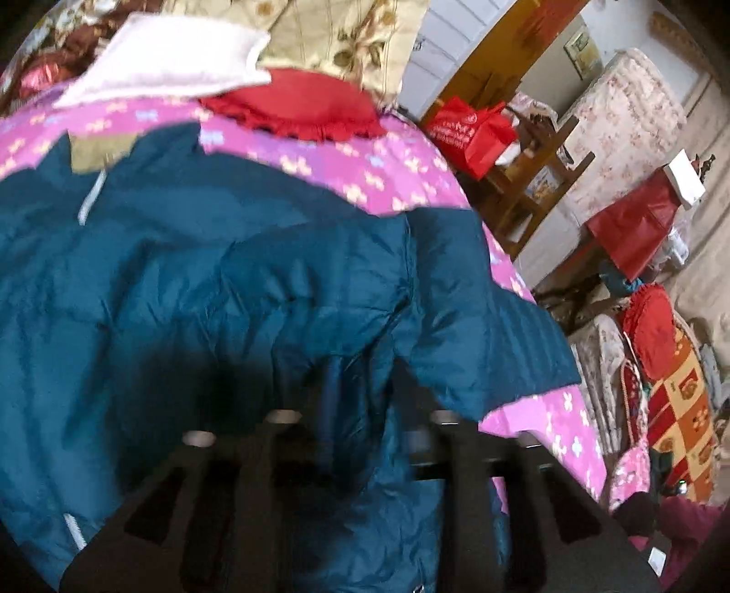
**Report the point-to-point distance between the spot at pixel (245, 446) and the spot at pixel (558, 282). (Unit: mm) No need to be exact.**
1944

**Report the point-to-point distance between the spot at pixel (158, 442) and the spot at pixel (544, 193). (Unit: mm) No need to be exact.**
1435

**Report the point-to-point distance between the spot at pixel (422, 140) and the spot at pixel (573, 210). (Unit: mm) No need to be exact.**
1102

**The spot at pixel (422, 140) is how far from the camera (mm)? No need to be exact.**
678

